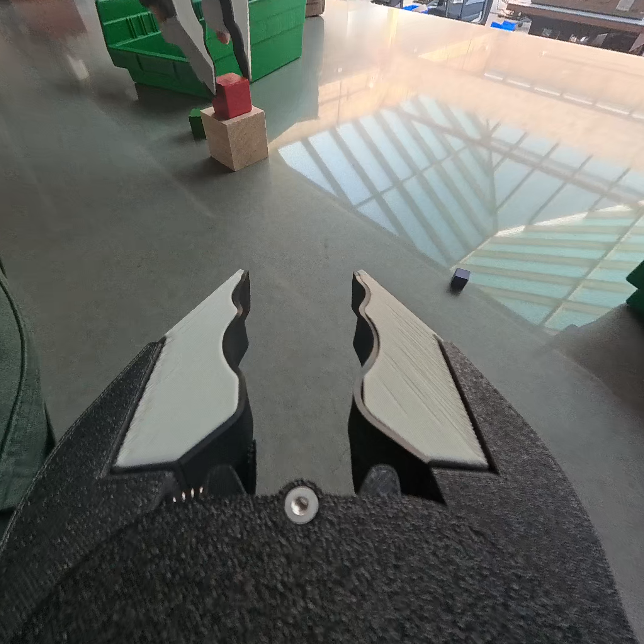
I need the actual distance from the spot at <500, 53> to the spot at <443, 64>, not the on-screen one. 0.146 m
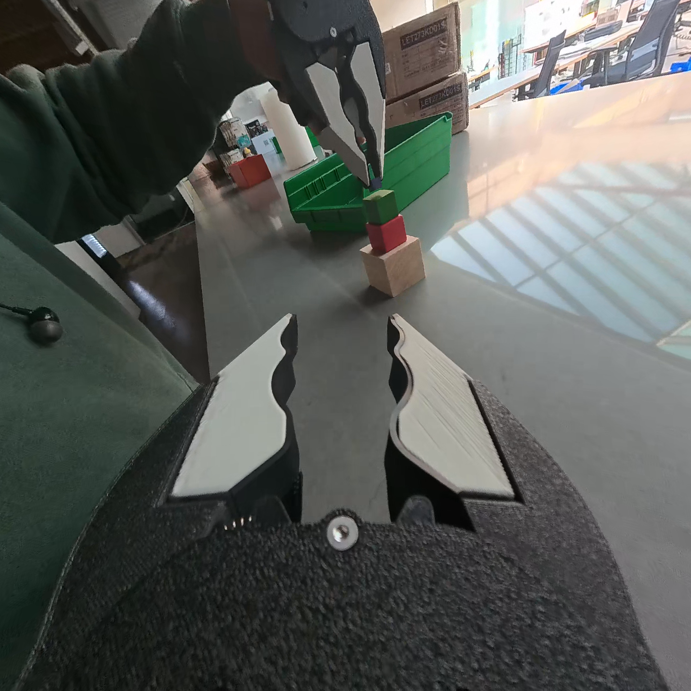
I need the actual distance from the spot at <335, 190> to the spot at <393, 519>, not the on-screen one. 0.654 m
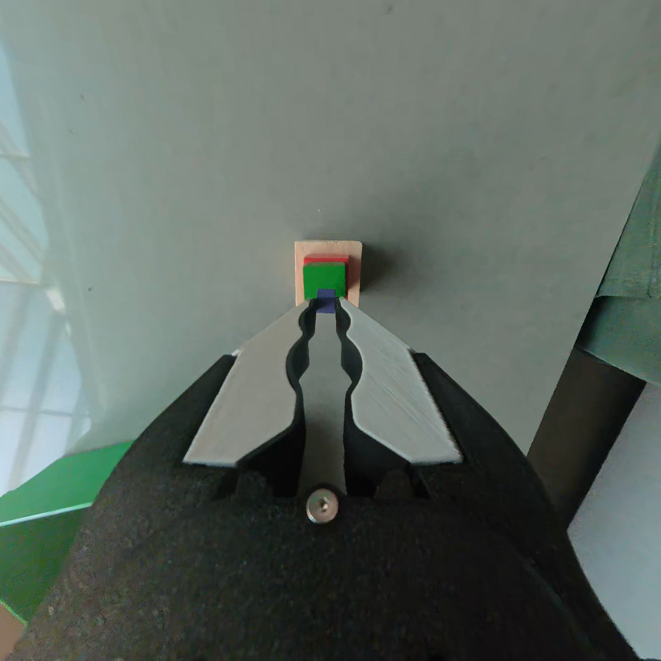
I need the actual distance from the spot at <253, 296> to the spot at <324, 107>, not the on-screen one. 0.170 m
